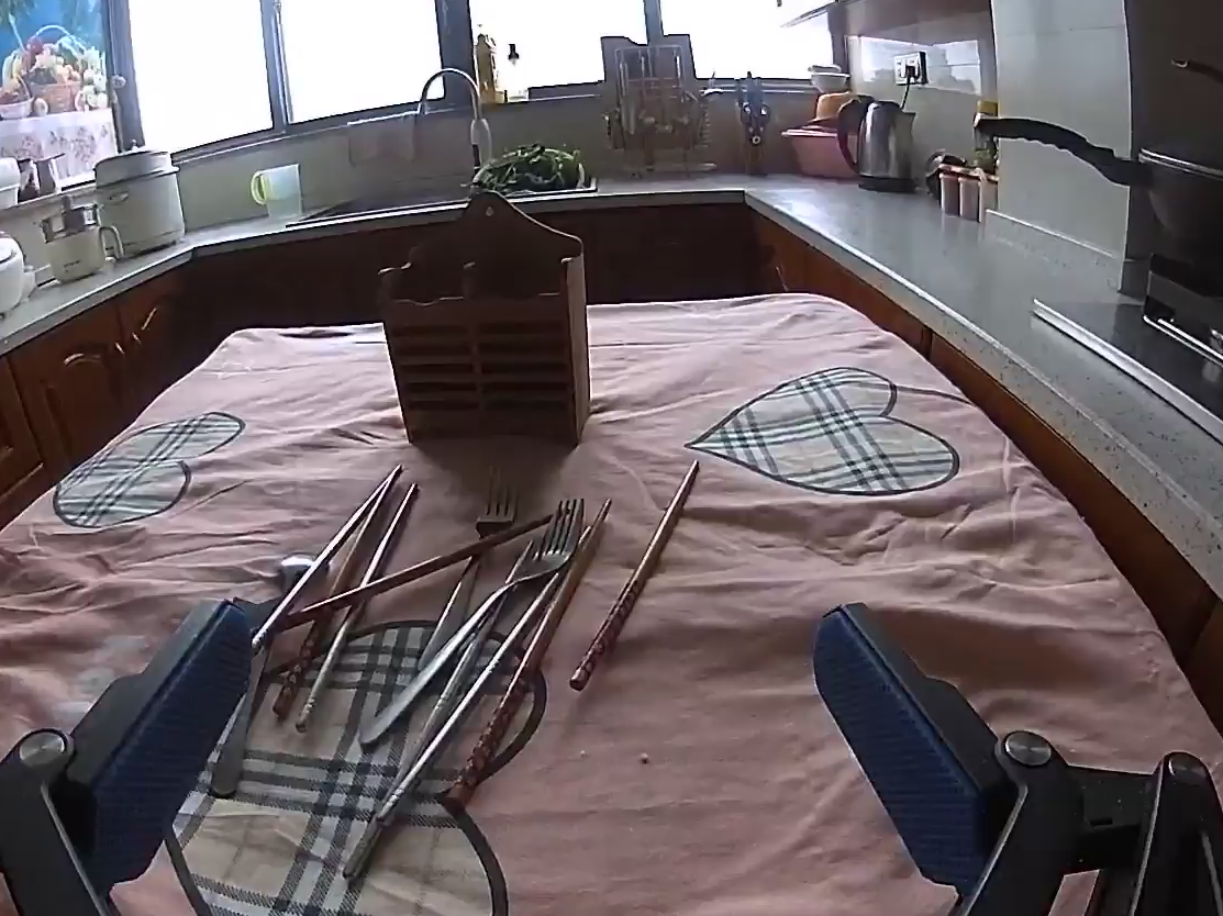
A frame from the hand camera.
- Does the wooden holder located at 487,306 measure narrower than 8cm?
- no
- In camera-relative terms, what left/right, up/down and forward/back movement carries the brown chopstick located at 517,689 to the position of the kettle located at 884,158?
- 86.3cm to the right, then 73.2cm up, then 110.5cm forward
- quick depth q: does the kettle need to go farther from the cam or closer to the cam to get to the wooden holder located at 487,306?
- closer
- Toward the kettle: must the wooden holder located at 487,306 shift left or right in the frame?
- right
